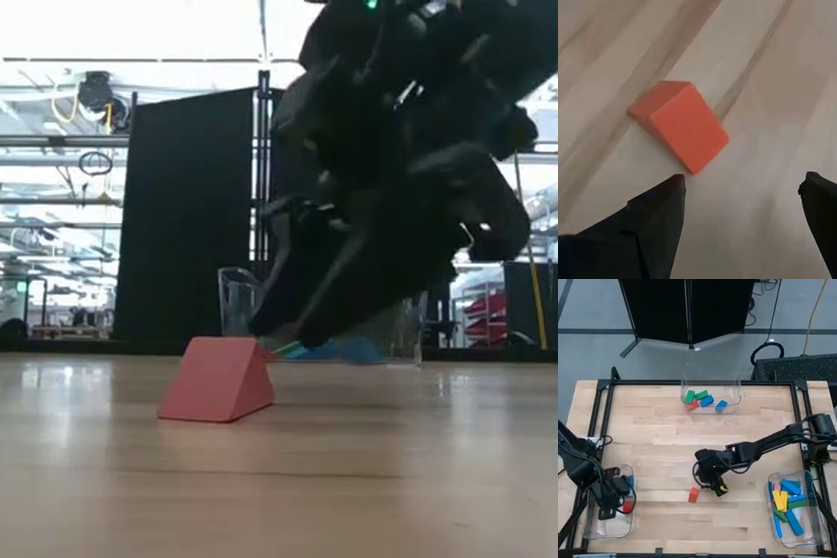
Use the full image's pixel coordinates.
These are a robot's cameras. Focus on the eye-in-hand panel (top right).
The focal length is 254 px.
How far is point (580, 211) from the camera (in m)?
0.131
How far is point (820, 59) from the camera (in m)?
0.177
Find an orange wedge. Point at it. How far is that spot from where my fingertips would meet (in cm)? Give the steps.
Where the fingertips would meet: pixel (744, 184), depth ≈ 10.9 cm
Orange wedge: pixel (680, 125), depth ≈ 12.8 cm
Forward = object depth − fingertip depth = 12.8 − 10.9 = 1.9 cm
Right of the fingertips ≈ -3.1 cm
Down from the fingertips ≈ -2.7 cm
Distance = √(forward² + right² + down²) = √(1.9² + (-3.1)² + (-2.7)²) = 4.5 cm
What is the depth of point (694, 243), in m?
0.129
